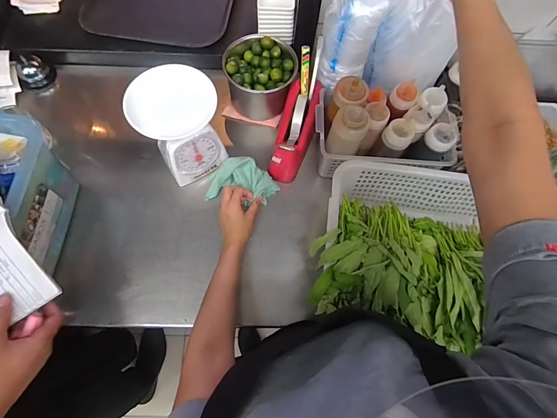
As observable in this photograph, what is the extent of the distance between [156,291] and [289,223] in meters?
0.299

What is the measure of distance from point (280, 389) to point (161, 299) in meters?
0.392

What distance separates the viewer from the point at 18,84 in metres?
0.708

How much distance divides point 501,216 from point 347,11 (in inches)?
17.18

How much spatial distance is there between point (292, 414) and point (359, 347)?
83mm

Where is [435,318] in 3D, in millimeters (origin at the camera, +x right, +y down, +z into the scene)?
(241, 168, 498)

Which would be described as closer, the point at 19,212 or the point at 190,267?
the point at 19,212

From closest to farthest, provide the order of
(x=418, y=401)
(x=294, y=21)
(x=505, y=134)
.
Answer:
(x=418, y=401), (x=505, y=134), (x=294, y=21)

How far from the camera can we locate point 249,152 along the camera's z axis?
845 millimetres

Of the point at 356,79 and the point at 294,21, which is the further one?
the point at 294,21

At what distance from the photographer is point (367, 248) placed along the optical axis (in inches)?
20.35

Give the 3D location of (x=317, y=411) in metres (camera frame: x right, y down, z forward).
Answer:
(0.030, 0.157, 0.248)

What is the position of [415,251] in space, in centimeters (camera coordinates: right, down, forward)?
(22.4, 7.0, 53.0)

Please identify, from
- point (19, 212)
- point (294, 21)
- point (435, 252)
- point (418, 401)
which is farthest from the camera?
point (294, 21)

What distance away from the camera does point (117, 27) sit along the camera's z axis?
75.3 cm

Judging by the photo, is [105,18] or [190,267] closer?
[190,267]

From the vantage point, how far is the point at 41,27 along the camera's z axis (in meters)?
0.756

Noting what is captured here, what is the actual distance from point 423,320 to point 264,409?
0.330 meters

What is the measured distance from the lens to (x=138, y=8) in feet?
2.638

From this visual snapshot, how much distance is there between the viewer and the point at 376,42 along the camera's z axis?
60.2 cm

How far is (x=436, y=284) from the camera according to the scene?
20.46 inches

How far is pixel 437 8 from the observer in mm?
518

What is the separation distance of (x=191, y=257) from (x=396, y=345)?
1.440 feet
